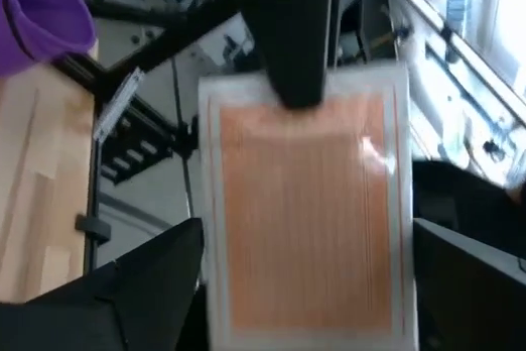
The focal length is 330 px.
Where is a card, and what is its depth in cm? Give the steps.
Location: (305, 199)
Opposite edges: (204, 215), (412, 205)
Size in the image = √((412 − 204)² + (215 − 205)²) = 208 px
Actual size ≈ 6.2 cm
Distance = focal length × actual size / size in the image = 330 × 6.2 / 208 = 9.8 cm
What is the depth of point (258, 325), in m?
0.097
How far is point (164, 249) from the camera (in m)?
0.076
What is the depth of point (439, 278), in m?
0.084
